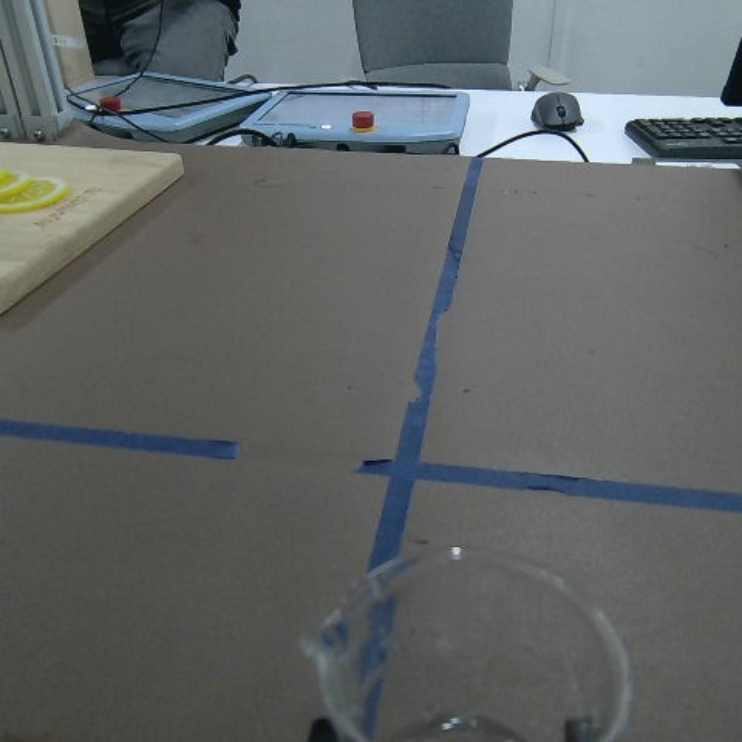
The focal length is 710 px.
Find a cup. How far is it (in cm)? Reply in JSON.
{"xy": [455, 645], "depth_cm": 21.0}
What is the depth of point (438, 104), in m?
1.037
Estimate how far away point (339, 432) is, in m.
0.312
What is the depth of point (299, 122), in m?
0.967
